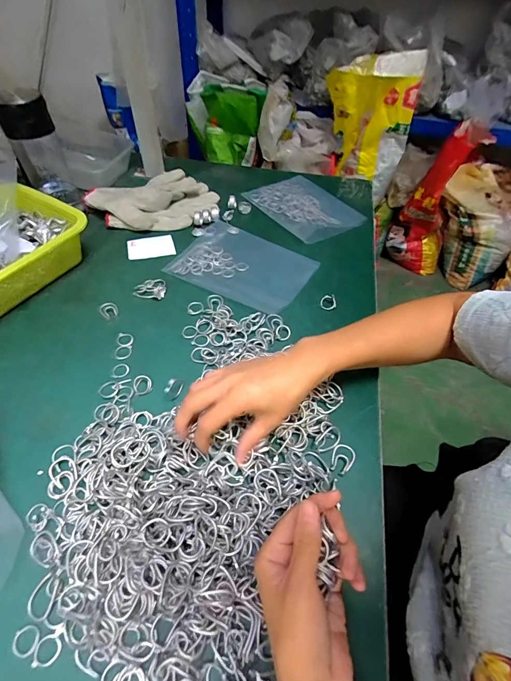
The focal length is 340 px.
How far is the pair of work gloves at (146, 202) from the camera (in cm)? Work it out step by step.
Endpoints: (105, 222), (219, 195)
Actual size ≈ 21.3 cm
Size in pixels = sqrt((219 - 105)^2 + (222 - 195)^2) = 117 px
Depth = focal length * actual size / size in pixels = 340 * 21.3 / 117 = 61.9 cm
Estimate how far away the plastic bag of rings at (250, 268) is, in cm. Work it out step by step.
Endpoints: (162, 270), (319, 264)
Actual size ≈ 24.7 cm
Size in pixels = sqrt((319 - 162)^2 + (270 - 264)^2) = 157 px
Depth = focal length * actual size / size in pixels = 340 * 24.7 / 157 = 53.5 cm
